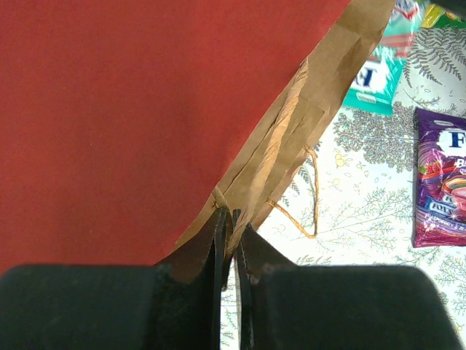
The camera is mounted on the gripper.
Were the photo reflected across its vertical midline, where would the teal pack end up, left or right? Answer: left
Which image direction, right or left, takes a centred tool away from the teal pack? Answer: left
After a vertical cut through the gripper's center, which piece, left or right, should I keep to hold on to the purple packet at (440, 200)? Answer: right
